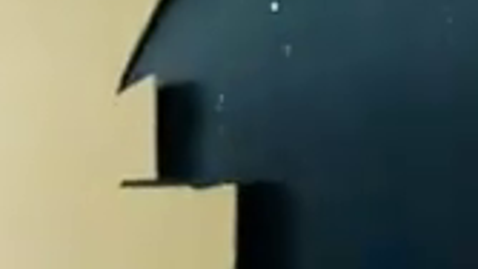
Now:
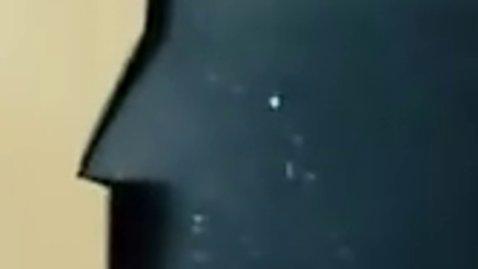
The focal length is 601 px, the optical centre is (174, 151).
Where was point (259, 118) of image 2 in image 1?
[265, 22]
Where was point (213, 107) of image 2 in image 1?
[229, 21]
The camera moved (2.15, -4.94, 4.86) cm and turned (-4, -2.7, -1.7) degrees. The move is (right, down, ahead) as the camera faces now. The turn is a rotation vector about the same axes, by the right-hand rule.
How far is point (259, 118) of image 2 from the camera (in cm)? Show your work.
In image 1: (265, 22)
Lens distortion: small
Corrected for the turn = (265, 22) rotated by (4, 2.7, 1.7) degrees = (301, -21)
Disparity in y = -21 - 118 = -139 px
Pixels from centre = -21 - 151 = -172 px
Depth = (focal length × move down - pixels from centre × move ahead) / disparity = (601 × (-4.94) - (-172) × 4.86) / (-139) = (-2968.94 - (-835.92)) / (-139) = -2133.02 / (-139) = 15.3 cm
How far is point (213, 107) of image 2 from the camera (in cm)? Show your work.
In image 1: (229, 21)
Lens distortion: small
Corrected for the turn = (229, 21) rotated by (4, 2.7, 1.7) degrees = (264, -22)
Disparity in y = -22 - 107 = -129 px
Pixels from centre = -22 - 151 = -173 px
Depth = (focal length × move down - pixels from centre × move ahead) / disparity = (601 × (-4.94) - (-173) × 4.86) / (-129) = (-2968.94 - (-840.78)) / (-129) = -2128.16 / (-129) = 16.5 cm
